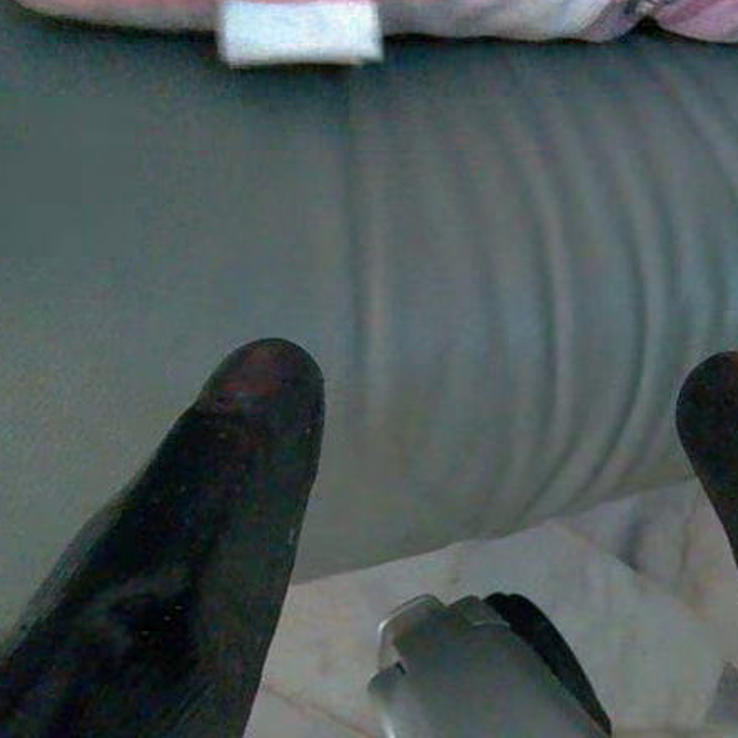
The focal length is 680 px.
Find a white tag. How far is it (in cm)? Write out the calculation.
Location: (334, 32)
Edge pixels: (217, 32), (379, 32)
Size in the image = 379 - 217 = 162 px
Physical size: about 4.9 cm
Depth = focal length * physical size / size in the image = 680 * 4.9 / 162 = 20.6 cm
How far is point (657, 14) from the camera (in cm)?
25.7
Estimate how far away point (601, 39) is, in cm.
26.9
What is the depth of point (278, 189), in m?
0.201
